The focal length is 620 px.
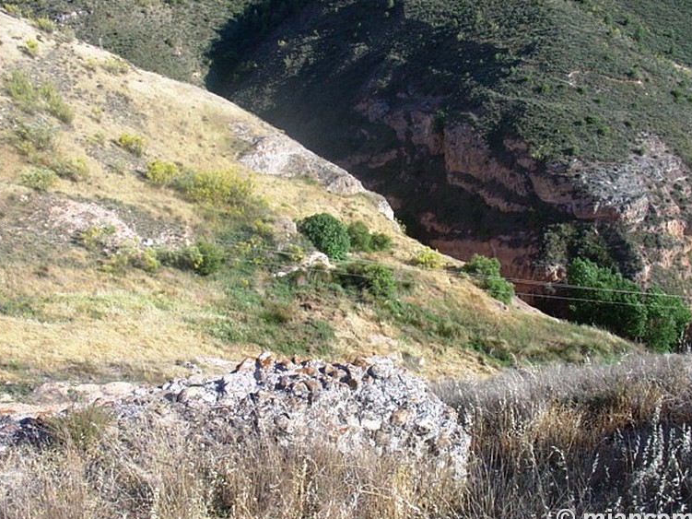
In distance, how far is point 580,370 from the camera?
5.30 metres

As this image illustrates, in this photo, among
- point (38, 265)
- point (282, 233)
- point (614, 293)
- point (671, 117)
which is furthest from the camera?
point (671, 117)

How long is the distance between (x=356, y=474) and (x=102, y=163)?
65.2 feet

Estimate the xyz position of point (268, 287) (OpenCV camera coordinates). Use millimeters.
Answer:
(-2195, 784, 17502)

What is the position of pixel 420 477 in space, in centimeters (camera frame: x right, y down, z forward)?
(41, 119, 338)

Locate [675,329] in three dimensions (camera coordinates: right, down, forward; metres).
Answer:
(12.84, 2.73, 23.98)

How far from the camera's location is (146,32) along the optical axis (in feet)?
152

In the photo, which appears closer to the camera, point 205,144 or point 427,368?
point 427,368

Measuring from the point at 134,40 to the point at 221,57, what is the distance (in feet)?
21.6

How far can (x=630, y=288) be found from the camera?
24892 millimetres

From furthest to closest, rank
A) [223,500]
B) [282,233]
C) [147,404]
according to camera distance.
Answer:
1. [282,233]
2. [147,404]
3. [223,500]

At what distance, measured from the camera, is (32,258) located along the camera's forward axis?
1517 cm

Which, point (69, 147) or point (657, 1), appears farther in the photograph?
point (657, 1)

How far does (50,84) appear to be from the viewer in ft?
76.1

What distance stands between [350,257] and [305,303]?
4122mm

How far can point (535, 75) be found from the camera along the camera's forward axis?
3489 cm

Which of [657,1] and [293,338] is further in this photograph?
[657,1]

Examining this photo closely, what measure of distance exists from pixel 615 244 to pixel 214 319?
66.4ft

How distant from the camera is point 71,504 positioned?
299cm

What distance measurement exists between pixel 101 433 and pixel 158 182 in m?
18.2

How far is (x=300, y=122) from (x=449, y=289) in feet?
83.5

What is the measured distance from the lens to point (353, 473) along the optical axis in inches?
129

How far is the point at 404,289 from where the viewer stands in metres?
19.3
